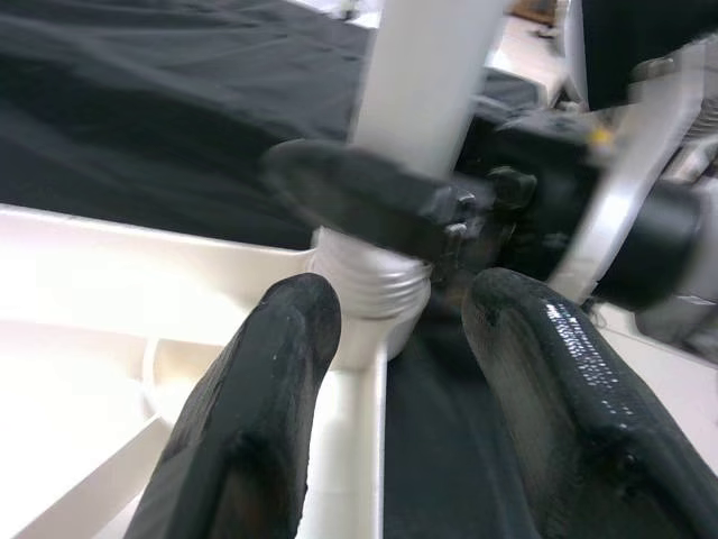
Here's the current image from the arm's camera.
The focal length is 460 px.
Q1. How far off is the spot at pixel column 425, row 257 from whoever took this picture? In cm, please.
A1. 13.1 cm from the camera.

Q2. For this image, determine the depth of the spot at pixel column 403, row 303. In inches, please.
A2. It's 6.9 in away.

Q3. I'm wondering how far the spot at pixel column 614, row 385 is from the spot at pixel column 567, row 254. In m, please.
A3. Best guess: 0.073 m.

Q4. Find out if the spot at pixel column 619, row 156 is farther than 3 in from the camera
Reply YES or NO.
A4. YES.

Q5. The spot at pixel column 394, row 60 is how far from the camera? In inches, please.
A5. The spot at pixel column 394, row 60 sits about 5.4 in away.

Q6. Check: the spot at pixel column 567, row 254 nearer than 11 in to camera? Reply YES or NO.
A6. YES.

